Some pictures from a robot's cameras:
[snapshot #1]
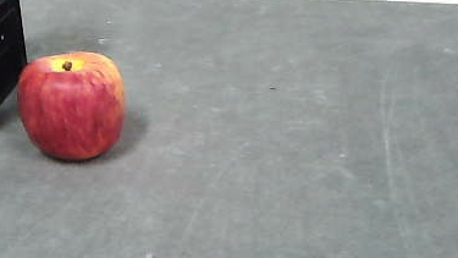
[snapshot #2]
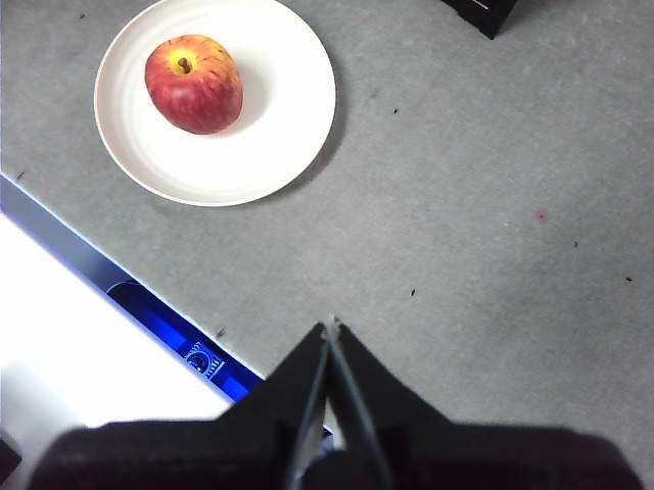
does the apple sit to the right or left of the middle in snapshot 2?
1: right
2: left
2: left
